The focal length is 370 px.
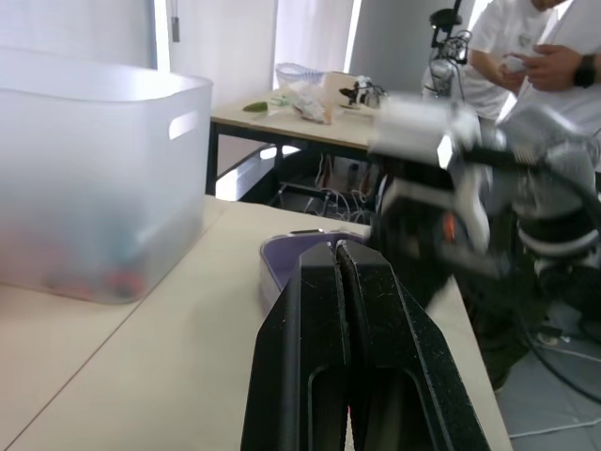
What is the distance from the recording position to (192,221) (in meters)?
0.525

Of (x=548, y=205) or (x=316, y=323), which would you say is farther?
(x=548, y=205)

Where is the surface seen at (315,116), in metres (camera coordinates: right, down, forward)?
(0.055, -0.426, 1.453)

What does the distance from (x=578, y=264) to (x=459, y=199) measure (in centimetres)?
21.7

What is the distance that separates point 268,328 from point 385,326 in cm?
2.0

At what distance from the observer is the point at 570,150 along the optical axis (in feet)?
0.855

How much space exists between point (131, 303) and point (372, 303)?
416 mm

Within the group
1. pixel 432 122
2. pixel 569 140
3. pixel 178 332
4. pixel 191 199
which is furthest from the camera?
pixel 191 199

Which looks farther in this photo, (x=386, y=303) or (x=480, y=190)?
(x=480, y=190)

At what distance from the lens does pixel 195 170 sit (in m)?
0.488

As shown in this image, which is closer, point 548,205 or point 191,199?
point 548,205

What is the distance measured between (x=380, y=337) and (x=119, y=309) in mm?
418

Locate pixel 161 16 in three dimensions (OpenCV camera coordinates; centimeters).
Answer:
(-44.1, -66.3, 116.1)

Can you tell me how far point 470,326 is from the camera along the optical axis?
1.457ft

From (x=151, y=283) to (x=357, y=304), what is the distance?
16.45 inches

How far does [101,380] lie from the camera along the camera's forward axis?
32.8 cm

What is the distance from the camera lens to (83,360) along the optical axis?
34.5 centimetres

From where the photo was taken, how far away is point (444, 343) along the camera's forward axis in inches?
2.51

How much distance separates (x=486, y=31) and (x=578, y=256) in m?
1.305

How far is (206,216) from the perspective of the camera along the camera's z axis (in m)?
0.636

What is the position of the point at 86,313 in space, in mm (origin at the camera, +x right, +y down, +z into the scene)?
(-232, 95, 396)

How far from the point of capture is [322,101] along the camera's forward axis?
1441 mm

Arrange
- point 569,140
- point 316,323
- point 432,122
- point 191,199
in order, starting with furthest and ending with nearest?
point 191,199, point 569,140, point 432,122, point 316,323
